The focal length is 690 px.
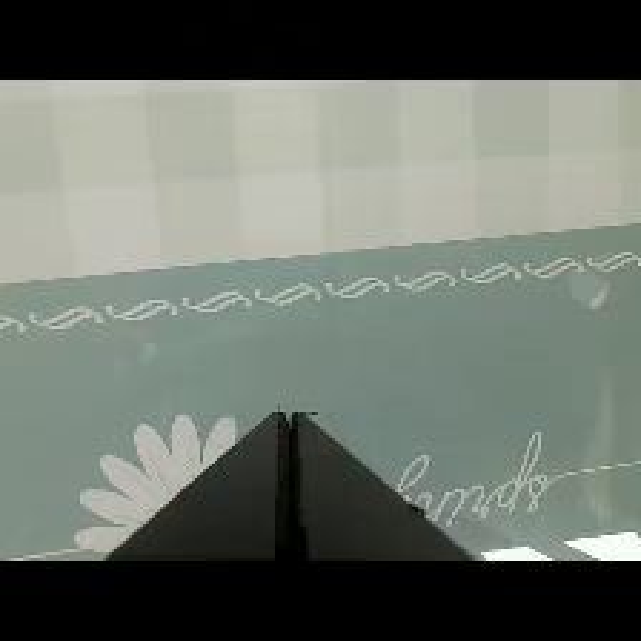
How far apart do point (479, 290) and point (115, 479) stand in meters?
0.21

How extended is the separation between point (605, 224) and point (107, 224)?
25.3 cm

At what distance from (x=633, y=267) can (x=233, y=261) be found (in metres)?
0.21

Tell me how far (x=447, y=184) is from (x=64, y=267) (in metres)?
0.19

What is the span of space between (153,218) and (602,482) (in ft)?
0.93

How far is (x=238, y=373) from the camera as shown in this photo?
34.0cm

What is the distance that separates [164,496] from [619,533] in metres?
0.26

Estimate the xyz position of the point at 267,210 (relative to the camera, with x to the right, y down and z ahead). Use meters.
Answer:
(-0.015, -0.058, 0.330)

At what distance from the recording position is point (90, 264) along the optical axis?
1.048 feet

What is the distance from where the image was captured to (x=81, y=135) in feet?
1.02

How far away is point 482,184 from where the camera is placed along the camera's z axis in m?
0.35

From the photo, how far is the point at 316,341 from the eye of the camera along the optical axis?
1.129ft

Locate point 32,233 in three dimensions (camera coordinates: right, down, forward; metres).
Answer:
(-0.121, -0.045, 0.313)

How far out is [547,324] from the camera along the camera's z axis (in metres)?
0.36

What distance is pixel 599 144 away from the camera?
0.35 metres

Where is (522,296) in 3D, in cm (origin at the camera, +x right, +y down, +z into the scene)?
(11.7, -1.9, 35.9)

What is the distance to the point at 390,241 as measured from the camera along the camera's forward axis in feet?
1.12

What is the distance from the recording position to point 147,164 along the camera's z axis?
0.32 meters
